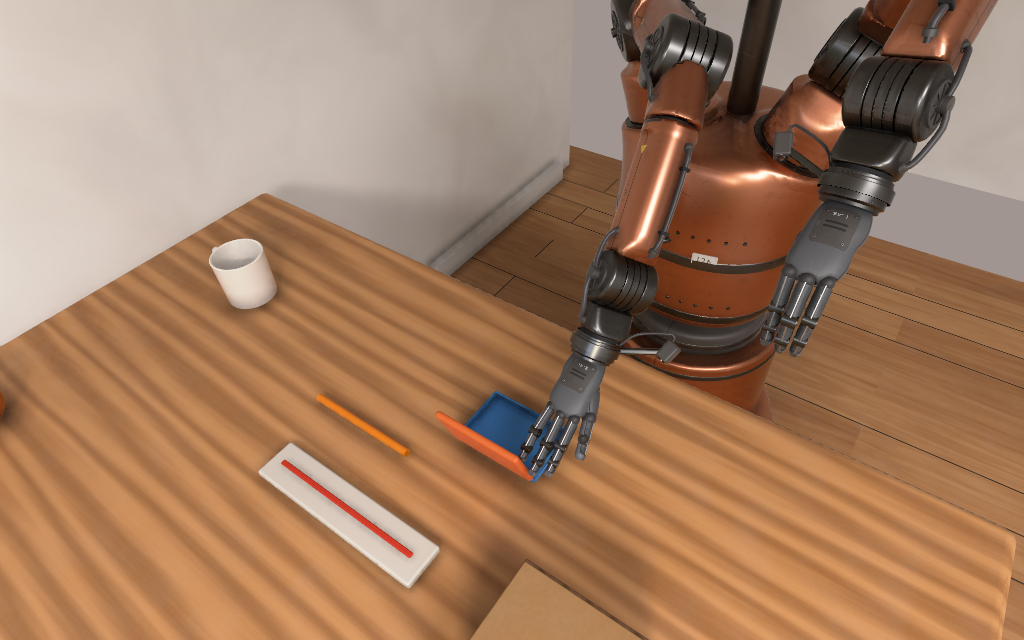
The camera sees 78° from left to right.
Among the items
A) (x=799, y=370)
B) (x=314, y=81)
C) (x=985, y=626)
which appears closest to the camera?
(x=985, y=626)

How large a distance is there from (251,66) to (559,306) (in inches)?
46.86

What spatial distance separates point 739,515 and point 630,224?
0.39 meters

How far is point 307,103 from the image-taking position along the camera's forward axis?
1562 mm

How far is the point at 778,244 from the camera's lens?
1.08 metres

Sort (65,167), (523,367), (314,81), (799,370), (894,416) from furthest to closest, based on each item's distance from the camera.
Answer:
(799,370)
(894,416)
(314,81)
(65,167)
(523,367)

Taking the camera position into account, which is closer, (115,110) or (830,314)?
(115,110)

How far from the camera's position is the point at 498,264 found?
2350 millimetres

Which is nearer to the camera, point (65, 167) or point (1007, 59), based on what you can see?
point (65, 167)

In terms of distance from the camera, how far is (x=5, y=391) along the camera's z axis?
1.00m

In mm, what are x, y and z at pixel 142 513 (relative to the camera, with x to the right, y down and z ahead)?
(-491, 257, 835)

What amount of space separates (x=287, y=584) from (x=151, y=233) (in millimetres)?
938

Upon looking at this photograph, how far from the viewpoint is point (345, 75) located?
1.62 metres

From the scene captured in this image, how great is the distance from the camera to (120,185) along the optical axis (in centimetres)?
127.0

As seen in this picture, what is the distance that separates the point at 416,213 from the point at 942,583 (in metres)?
1.71

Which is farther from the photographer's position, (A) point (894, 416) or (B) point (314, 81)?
(A) point (894, 416)

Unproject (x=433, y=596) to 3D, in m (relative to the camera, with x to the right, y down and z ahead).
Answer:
(-0.093, 0.326, 0.741)

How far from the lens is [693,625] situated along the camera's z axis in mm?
706

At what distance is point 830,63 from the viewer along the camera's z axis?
0.91 meters

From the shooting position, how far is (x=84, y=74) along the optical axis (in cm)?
114.3

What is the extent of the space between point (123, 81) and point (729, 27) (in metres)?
2.45

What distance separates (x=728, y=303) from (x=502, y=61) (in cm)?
136.8

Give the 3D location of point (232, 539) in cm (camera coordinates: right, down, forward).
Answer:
(-35.7, 28.1, 80.3)
